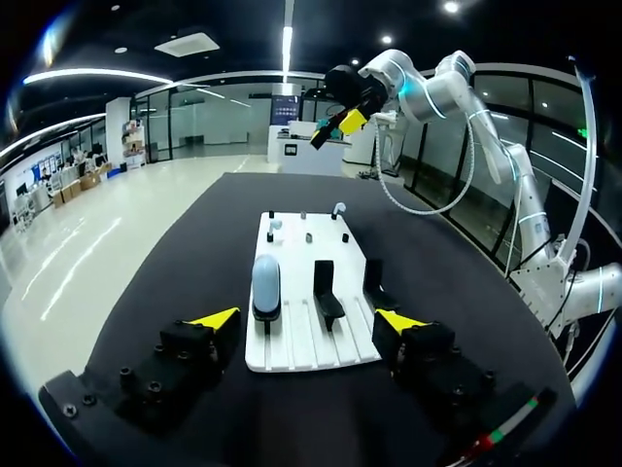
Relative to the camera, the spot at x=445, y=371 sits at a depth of 0.047 m.
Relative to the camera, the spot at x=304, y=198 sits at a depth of 0.505 m.
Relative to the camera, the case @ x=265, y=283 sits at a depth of 0.164 m.
